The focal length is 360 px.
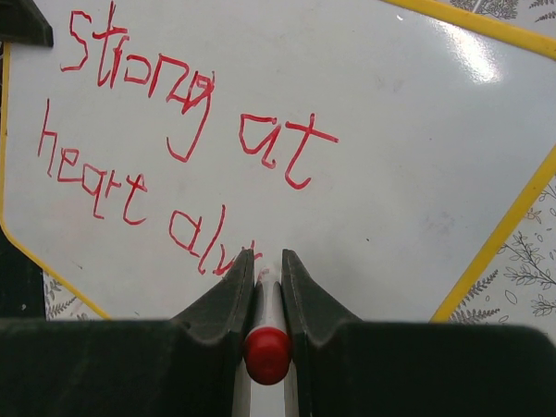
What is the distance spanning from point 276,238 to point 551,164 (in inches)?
5.20

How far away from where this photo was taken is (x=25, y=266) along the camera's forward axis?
14.83 inches

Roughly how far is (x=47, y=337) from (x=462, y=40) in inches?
6.90

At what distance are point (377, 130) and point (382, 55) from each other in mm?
33

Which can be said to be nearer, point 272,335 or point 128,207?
point 272,335

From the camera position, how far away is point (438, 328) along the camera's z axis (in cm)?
3.4

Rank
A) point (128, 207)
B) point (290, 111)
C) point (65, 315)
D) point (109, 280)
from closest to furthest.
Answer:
point (290, 111)
point (128, 207)
point (109, 280)
point (65, 315)

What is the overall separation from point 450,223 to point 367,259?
0.143 feet

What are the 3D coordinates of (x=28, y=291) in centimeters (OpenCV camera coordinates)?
(-25.6, 8.5, 36.4)

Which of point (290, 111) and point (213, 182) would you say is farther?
point (213, 182)

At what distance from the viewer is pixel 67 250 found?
291mm

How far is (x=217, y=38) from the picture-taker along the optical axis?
0.19 metres

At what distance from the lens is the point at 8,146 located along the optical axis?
0.29 m

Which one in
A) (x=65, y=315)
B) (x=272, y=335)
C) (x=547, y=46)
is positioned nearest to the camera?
(x=272, y=335)

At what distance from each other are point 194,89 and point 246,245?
9.5 centimetres

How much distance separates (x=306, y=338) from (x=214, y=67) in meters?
0.17

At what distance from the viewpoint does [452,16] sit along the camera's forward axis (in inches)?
5.96

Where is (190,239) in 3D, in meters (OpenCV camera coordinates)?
(-0.057, 0.020, 0.234)

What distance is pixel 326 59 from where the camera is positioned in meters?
0.17

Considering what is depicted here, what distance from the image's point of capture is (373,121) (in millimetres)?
169

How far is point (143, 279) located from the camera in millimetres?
260

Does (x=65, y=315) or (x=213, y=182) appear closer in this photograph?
(x=213, y=182)

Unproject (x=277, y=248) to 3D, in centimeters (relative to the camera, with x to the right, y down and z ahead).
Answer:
(-0.1, 2.3, 20.9)
